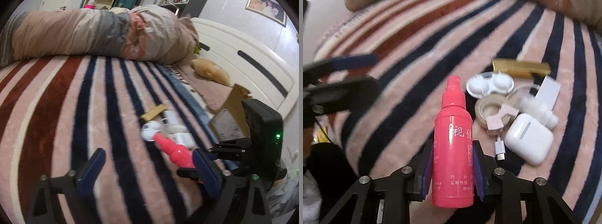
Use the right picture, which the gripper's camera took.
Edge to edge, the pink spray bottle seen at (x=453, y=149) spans 0.028 m.
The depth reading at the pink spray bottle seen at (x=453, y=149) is 0.092 m.
